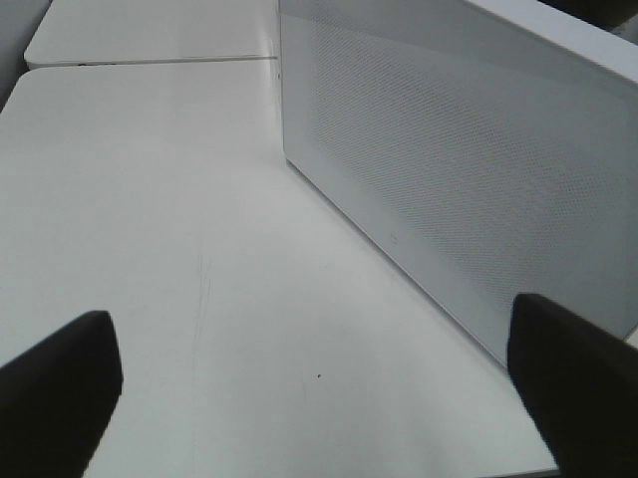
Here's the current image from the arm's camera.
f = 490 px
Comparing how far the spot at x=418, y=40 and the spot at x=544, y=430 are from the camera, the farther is the spot at x=418, y=40.
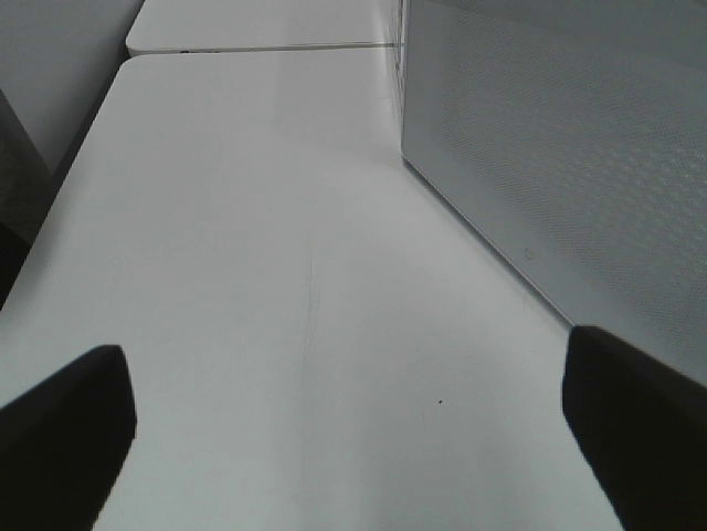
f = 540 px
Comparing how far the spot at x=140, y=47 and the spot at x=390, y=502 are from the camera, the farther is the spot at x=140, y=47.
